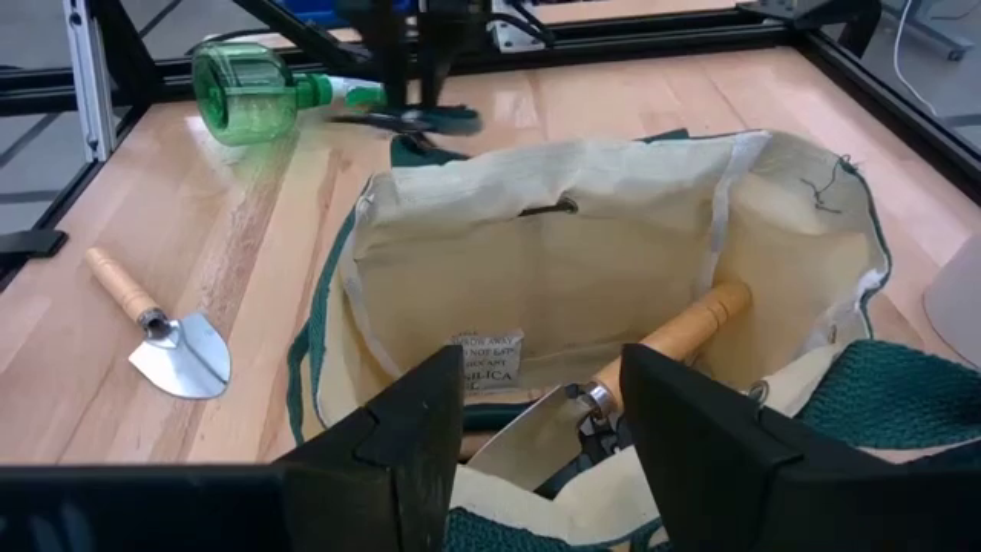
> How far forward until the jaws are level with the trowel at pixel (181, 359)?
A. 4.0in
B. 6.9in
B
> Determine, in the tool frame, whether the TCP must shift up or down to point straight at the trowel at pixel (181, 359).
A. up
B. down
B
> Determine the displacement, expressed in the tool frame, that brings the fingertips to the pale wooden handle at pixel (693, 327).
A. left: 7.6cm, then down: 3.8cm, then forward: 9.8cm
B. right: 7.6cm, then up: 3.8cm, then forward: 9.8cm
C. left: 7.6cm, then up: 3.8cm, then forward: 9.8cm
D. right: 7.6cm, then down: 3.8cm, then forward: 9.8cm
D
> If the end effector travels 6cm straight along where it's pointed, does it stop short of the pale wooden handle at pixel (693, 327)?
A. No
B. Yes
B
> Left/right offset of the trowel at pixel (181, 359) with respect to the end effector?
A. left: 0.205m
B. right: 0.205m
A
